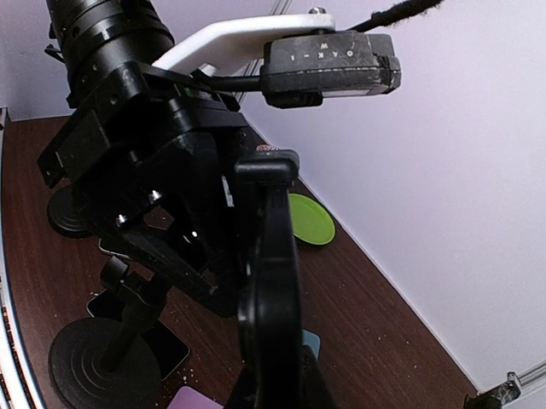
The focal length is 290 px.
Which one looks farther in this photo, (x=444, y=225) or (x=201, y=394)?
(x=444, y=225)

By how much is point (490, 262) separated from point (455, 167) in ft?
0.735

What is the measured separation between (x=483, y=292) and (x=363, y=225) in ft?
1.152

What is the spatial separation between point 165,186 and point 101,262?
0.374 m

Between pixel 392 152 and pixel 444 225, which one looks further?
pixel 392 152

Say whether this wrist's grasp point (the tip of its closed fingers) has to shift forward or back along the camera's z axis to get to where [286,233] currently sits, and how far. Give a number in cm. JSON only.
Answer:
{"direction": "back", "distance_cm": 2.2}

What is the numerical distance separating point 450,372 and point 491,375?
0.139m

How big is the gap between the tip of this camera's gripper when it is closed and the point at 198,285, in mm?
48

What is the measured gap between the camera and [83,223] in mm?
388

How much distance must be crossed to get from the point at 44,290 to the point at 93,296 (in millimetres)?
76

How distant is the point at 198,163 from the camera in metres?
0.093

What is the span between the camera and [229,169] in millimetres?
125

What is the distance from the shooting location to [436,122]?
0.553 meters

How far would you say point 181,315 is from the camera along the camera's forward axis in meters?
0.385

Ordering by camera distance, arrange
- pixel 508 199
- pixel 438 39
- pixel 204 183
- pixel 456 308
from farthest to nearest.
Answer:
pixel 456 308 → pixel 438 39 → pixel 508 199 → pixel 204 183

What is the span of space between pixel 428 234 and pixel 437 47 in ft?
1.411

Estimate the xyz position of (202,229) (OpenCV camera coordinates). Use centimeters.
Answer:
(-2.7, 1.0, 10.4)

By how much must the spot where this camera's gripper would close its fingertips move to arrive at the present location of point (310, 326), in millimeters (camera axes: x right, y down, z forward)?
(56, 162, 378)

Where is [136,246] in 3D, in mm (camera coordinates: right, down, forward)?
(-59, 18, 110)

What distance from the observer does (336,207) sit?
769mm

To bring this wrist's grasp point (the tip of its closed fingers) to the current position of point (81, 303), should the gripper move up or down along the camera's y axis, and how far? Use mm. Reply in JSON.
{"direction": "down", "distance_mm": 86}

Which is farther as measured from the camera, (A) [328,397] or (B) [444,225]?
(B) [444,225]

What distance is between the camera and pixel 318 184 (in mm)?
799

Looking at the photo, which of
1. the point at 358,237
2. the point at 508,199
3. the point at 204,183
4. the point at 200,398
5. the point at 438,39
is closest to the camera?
the point at 204,183

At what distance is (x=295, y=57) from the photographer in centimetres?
9.6

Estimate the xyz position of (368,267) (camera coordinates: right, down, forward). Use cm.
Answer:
(21.7, 15.7, 65.7)

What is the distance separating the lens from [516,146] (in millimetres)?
439
